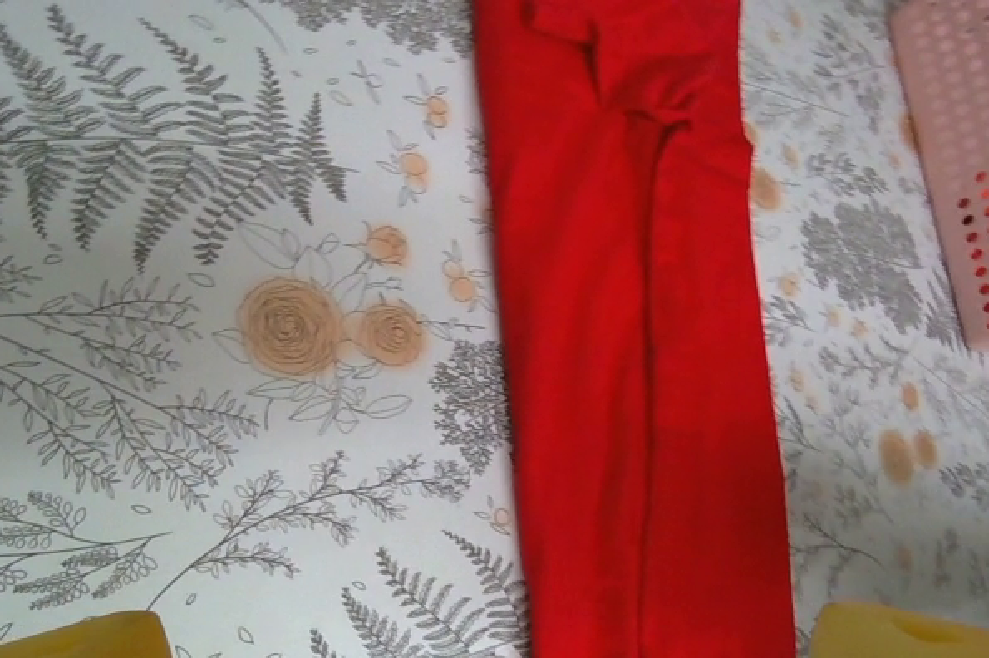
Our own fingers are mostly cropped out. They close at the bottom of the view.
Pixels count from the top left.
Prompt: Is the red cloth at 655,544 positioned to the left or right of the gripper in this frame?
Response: right

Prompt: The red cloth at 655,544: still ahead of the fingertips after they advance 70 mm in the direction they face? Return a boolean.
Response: True

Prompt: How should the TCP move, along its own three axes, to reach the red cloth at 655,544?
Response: Right: 82 mm, down: 123 mm, forward: 176 mm

